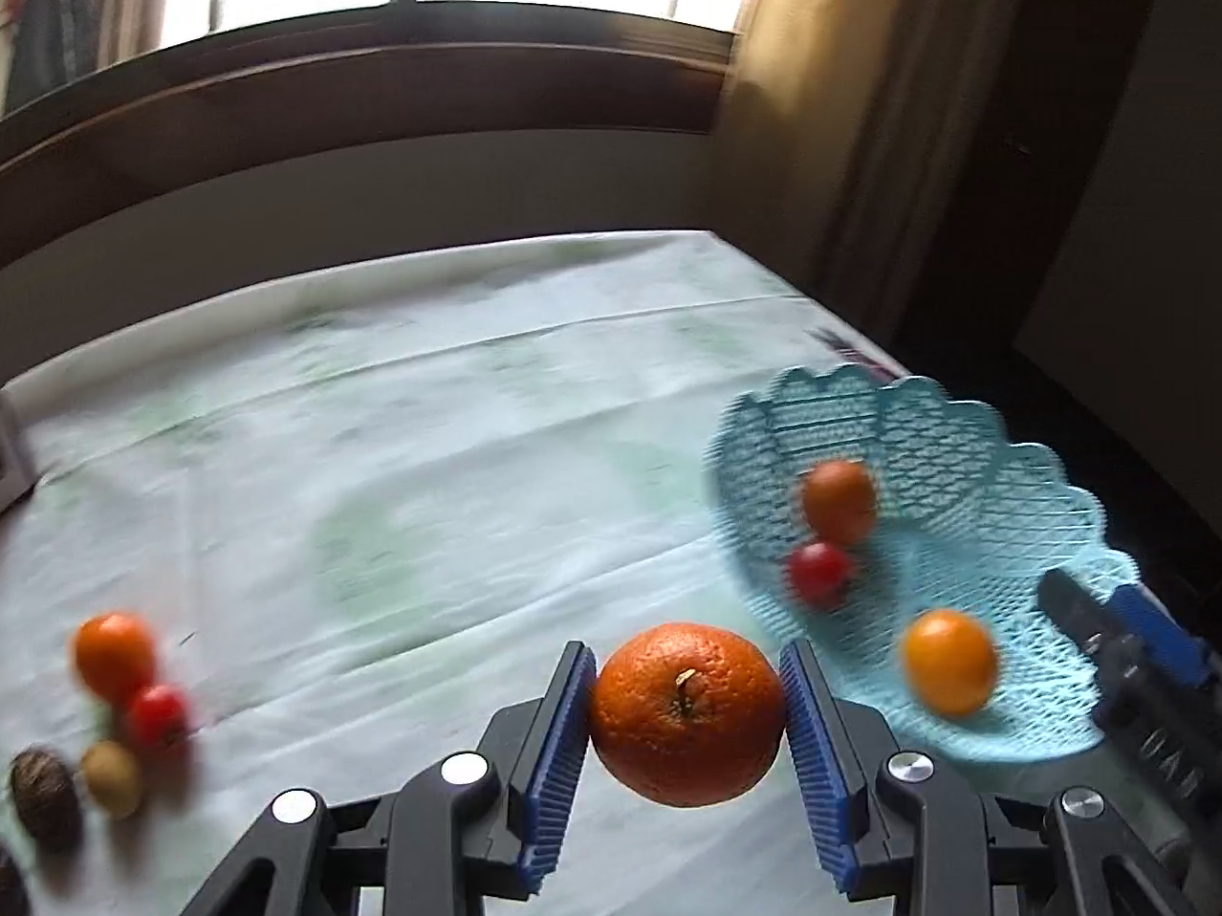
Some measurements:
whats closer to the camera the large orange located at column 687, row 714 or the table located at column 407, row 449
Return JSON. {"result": "large orange"}
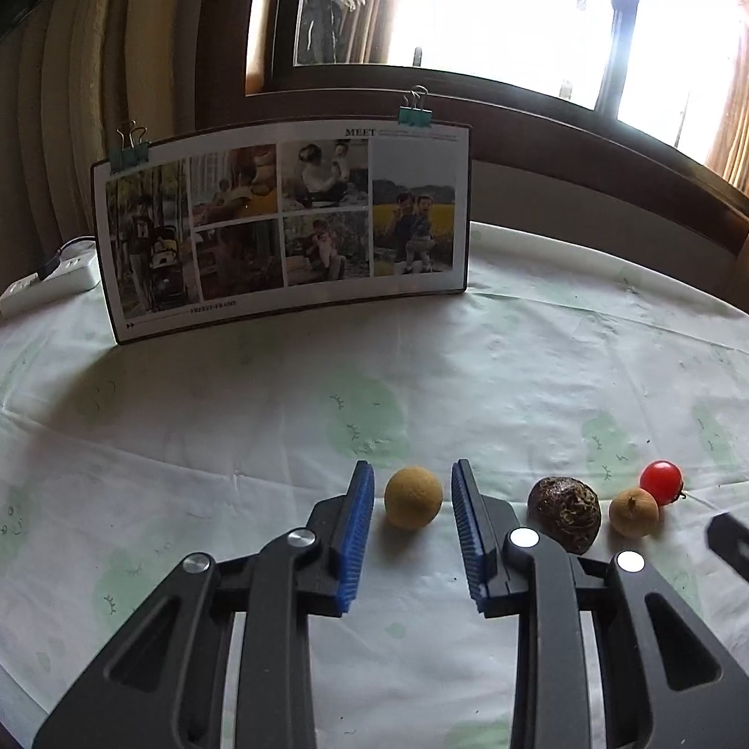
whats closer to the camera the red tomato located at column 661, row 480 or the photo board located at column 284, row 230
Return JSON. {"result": "red tomato"}
